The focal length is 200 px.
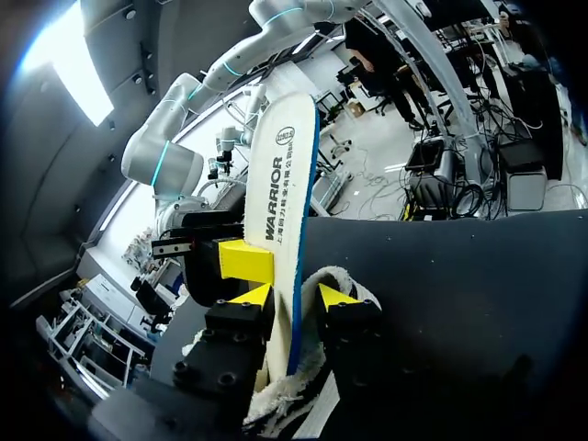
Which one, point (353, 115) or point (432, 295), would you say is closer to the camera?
point (432, 295)

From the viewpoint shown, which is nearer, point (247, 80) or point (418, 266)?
point (418, 266)

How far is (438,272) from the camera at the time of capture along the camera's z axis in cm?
12.6

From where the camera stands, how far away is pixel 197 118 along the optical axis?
13.216 ft

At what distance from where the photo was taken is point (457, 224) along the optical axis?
13.6 centimetres

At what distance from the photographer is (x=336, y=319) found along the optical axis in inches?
2.88

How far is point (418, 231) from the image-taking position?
169mm

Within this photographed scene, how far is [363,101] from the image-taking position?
319.9 cm

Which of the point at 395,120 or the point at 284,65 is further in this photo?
the point at 284,65

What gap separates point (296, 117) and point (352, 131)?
350.3 centimetres

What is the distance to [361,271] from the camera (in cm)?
19.1

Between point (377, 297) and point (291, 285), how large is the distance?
10.2cm

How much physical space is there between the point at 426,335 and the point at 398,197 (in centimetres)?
142.4

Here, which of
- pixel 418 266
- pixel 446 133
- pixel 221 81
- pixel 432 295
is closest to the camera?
pixel 432 295

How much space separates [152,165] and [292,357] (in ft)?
1.210

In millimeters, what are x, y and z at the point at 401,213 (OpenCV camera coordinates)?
(721, -17, 1196)

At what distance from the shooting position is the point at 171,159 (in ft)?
0.978

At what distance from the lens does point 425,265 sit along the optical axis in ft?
0.458

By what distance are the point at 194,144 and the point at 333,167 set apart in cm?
368.1

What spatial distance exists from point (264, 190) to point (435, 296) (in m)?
0.153

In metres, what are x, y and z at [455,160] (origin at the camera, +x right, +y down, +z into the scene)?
(0.882, -0.309, 0.772)

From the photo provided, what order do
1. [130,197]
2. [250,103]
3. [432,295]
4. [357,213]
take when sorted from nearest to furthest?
[432,295] < [250,103] < [357,213] < [130,197]

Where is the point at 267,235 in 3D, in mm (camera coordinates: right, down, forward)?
(-17, 12, 119)
